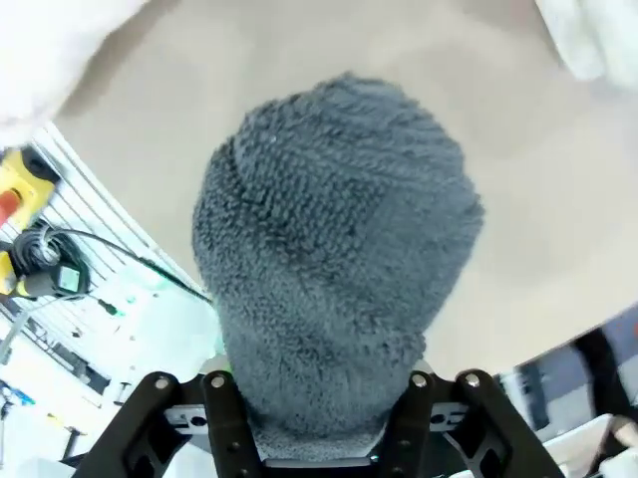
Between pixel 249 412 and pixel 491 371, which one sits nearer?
pixel 249 412

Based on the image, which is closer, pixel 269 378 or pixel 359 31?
pixel 269 378

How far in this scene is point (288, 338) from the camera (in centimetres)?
8.8

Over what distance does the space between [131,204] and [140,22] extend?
0.444ft

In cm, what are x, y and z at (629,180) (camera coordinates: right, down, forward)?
(26.6, -5.6, 22.5)

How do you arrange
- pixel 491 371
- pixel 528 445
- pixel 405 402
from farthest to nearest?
pixel 491 371 > pixel 405 402 > pixel 528 445

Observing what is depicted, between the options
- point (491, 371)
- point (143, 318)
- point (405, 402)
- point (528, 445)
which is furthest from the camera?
point (143, 318)

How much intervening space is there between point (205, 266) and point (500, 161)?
219 mm

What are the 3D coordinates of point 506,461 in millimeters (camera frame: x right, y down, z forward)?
(48, 56, 73)

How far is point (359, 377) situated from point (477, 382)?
0.041 metres

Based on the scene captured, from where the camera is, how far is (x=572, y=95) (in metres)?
0.191

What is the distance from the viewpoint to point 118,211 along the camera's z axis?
418mm

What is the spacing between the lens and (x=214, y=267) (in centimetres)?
8.5

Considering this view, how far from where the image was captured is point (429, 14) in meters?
0.173

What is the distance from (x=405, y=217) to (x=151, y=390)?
0.088 m

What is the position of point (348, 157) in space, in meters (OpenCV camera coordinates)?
(0.006, -0.018, 0.074)

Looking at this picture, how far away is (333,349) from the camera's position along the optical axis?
8.7cm

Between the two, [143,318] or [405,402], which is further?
[143,318]

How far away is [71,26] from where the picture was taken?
0.121 meters

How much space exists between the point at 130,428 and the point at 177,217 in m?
0.199

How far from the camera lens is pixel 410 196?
77 mm

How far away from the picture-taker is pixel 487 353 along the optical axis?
0.352 meters

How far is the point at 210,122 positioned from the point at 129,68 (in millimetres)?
68
